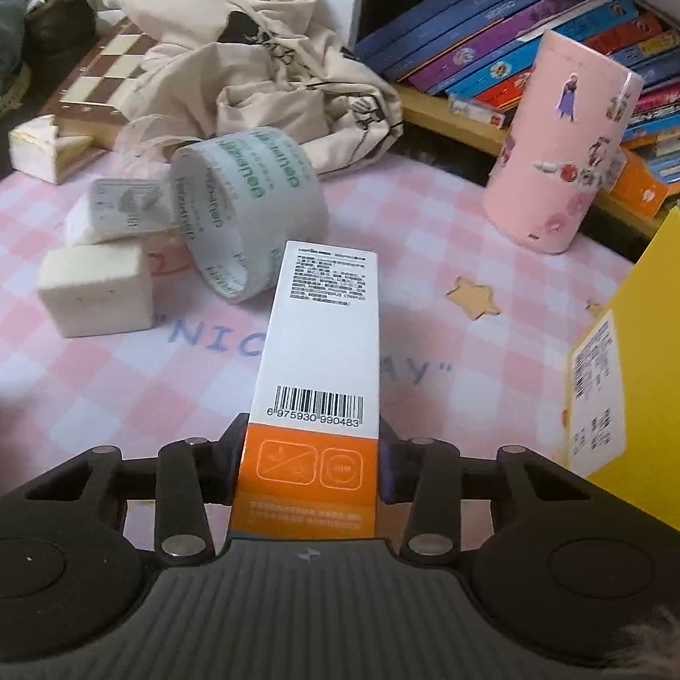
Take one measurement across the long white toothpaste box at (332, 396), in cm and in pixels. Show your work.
Physical span ≈ 3.5 cm
Opposite edges: (255, 385), (379, 403)
Apparent span = sqrt((379 - 255)^2 + (403 - 385)^2) = 125 px
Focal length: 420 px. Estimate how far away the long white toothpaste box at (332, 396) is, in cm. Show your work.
Depth = focal length * physical span / apparent span = 420 * 3.5 / 125 = 11.8 cm
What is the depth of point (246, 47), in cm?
26.5
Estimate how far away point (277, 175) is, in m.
0.17
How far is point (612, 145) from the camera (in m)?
0.22
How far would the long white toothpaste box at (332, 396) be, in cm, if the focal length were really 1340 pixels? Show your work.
Depth = focal length * physical span / apparent span = 1340 * 3.5 / 125 = 37.5 cm
